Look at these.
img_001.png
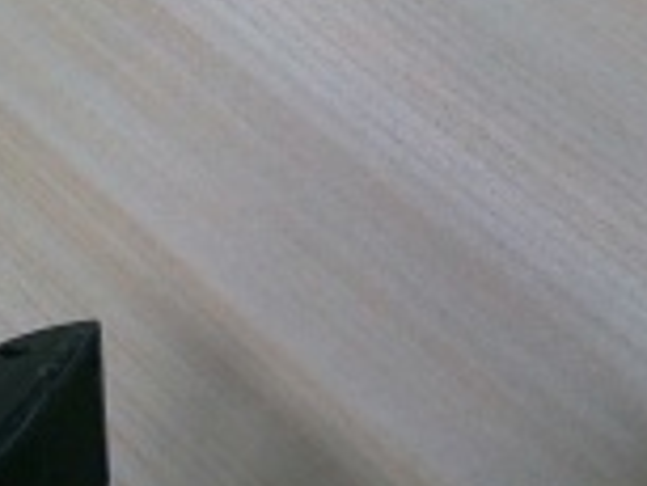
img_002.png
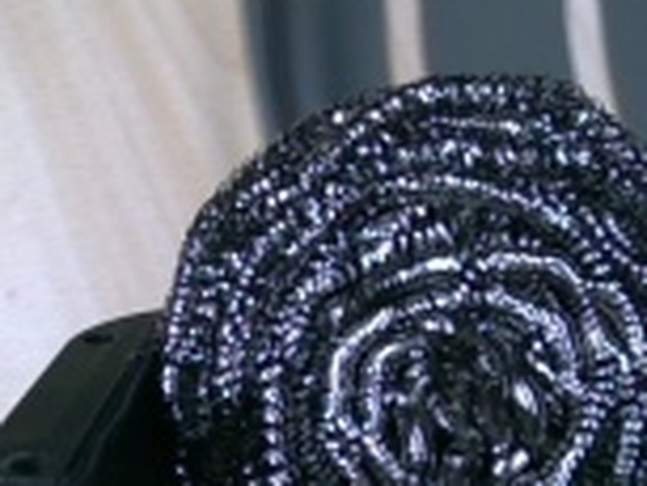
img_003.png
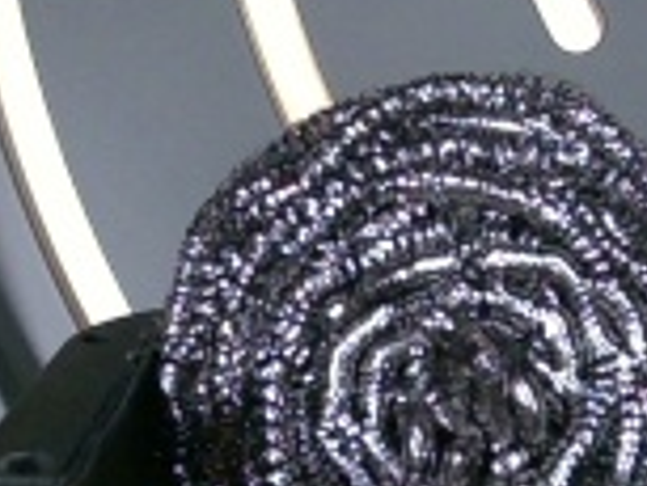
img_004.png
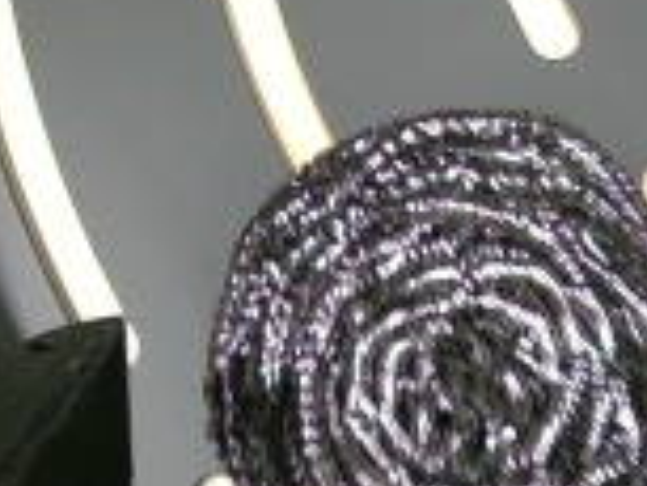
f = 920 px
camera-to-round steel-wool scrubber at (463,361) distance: 95 millimetres
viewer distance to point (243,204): 139 millimetres
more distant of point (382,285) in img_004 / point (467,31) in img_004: point (467,31) in img_004
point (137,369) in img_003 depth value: 80 millimetres
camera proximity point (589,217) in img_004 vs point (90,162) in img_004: point (589,217) in img_004
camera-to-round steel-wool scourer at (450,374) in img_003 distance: 68 millimetres
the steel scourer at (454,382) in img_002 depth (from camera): 67 millimetres
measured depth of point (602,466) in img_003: 67 millimetres
